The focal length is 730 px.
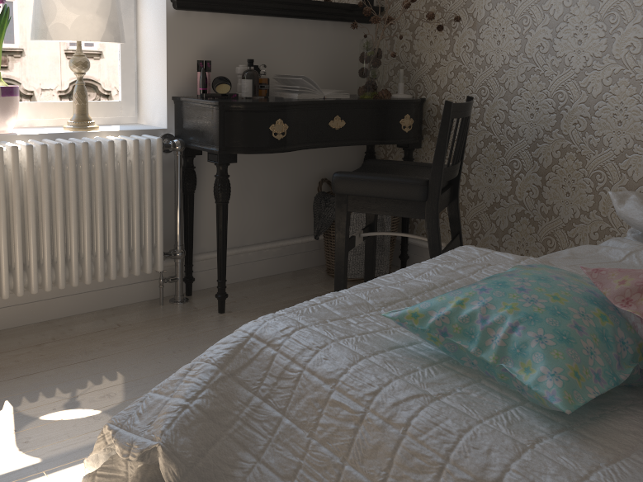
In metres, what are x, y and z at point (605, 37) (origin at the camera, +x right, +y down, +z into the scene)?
(1.03, -0.74, 2.59)

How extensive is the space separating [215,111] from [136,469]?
1.59 metres

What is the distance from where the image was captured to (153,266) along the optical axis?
285cm

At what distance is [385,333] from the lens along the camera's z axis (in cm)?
130

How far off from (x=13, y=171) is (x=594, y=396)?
6.62 feet

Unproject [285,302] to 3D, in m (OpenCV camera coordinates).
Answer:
(-0.15, 0.25, 3.01)

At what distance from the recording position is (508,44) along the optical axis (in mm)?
2908

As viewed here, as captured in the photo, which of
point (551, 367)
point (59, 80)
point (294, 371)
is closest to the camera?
point (551, 367)

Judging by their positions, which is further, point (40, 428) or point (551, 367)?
point (40, 428)

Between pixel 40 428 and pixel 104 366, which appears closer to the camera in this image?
pixel 40 428

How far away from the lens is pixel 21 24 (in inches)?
106

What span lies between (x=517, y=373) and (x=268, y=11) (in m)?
2.36

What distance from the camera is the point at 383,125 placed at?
309cm

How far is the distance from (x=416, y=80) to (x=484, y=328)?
94.0 inches

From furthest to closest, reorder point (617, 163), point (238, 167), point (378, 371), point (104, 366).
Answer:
point (238, 167) > point (617, 163) > point (104, 366) > point (378, 371)

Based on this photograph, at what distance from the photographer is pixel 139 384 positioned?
2.24 metres

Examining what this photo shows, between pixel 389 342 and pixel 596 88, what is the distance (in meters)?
1.81

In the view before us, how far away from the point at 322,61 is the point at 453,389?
2464 mm

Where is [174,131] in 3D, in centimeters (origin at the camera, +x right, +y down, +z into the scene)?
(-59, -44, 292)

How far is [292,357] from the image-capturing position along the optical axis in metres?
1.26

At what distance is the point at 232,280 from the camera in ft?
10.6

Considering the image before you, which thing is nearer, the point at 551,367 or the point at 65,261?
the point at 551,367

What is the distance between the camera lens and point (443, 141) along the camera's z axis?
241cm
